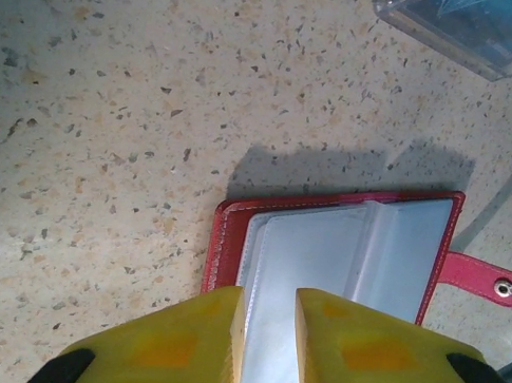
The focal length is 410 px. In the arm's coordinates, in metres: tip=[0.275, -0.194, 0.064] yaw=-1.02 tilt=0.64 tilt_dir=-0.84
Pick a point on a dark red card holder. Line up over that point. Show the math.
Dark red card holder: at (494, 283)
Going straight down, the gripper lands at: (172, 215)
Gap right in the picture ≈ 0.180 m
Gap up in the picture ≈ -0.088 m
Picture right, in the arm's axes = (cos(yaw), sin(yaw)) = (cos(-1.02), sin(-1.02)) = (0.523, -0.852)
Picture up, in the arm's axes = (-sin(yaw), cos(yaw)) = (0.852, 0.523)
Move = gap right × picture right + gap up × picture up = 0.180 × (0.523, -0.852) + (-0.088) × (0.852, 0.523) = (0.019, -0.199) m
Goal = tip + move = (0.275, -0.194) + (0.019, -0.199) = (0.294, -0.393) m
Length of the move = √(0.019² + (-0.199)²) = 0.200 m
Lined up already (within 0.02 m)? 0.200 ≥ 0.02, so no
